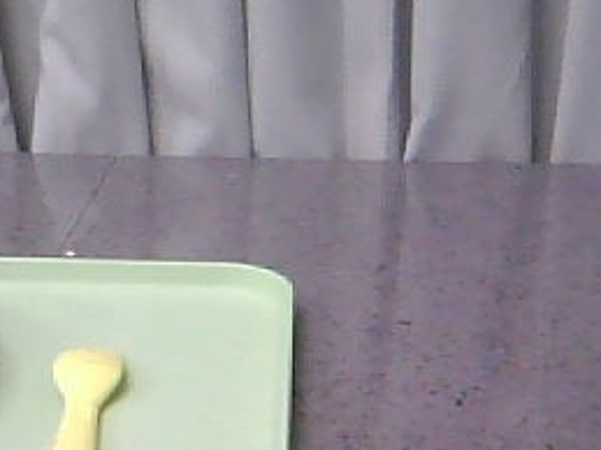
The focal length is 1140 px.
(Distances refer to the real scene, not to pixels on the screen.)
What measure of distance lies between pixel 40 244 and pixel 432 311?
0.211m

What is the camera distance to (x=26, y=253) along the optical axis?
0.578m

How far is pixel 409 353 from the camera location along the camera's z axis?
1.541ft

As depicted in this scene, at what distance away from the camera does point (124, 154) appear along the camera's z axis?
764 mm

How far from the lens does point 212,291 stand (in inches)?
20.58

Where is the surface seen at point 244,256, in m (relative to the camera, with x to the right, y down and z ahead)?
(-0.028, 0.016, 0.581)

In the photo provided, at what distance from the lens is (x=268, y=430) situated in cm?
40.0

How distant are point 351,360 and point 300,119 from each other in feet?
1.034

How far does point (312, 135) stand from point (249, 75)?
2.21 inches

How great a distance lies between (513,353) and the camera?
0.471m

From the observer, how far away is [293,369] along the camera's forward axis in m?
0.454

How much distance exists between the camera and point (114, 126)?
75.8 cm

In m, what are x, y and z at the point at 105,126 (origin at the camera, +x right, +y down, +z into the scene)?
(-0.128, -0.064, 0.757)

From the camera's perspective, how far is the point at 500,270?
0.564 metres

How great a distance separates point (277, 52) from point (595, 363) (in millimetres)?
342

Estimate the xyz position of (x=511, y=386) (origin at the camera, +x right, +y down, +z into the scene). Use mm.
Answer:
(82, 63, 443)

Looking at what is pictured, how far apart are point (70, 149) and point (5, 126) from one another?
51mm

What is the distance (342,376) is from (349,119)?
1.091 ft
